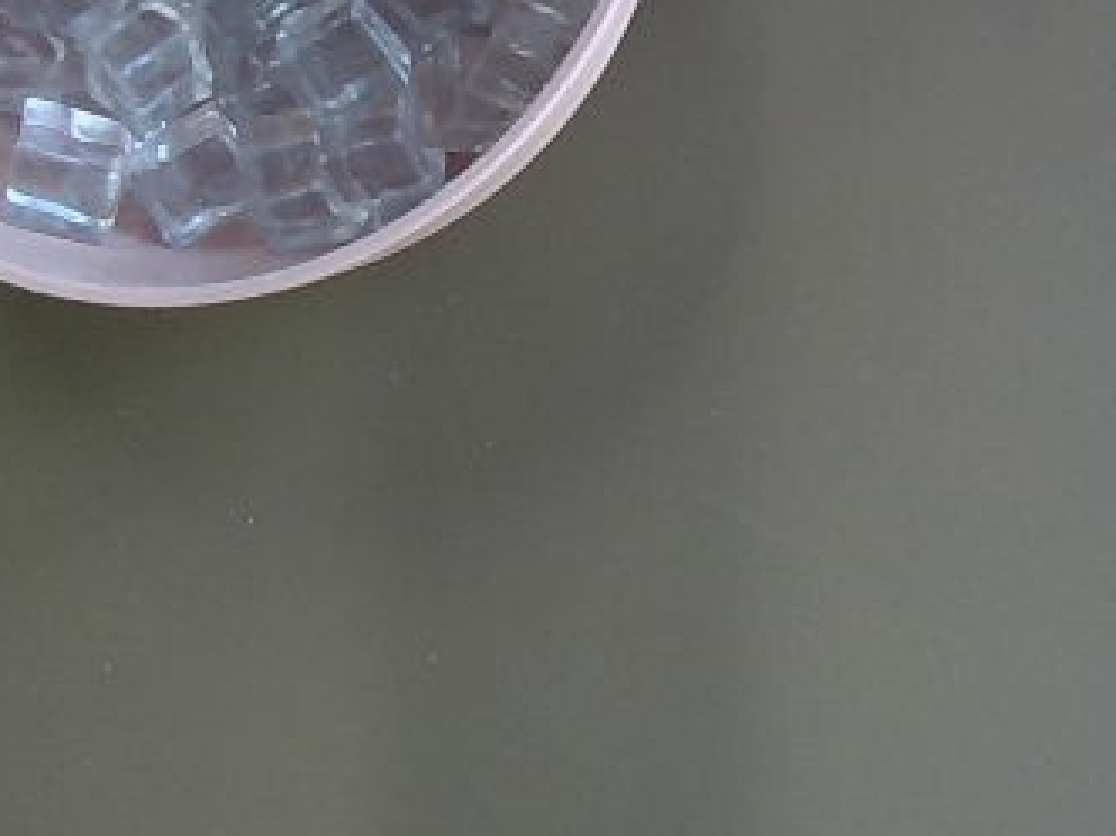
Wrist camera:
Before I do anything, I need to know how wide the ice at pixel [62, 170] is. Report lengths in cm. Tell me briefly.
Answer:
The ice at pixel [62, 170]: about 2 cm.
From this vantage point, how far off is the ice at pixel [62, 170]? Report lengths in cm. Tell me briefly.
Answer:
It's roughly 33 cm from the lens.
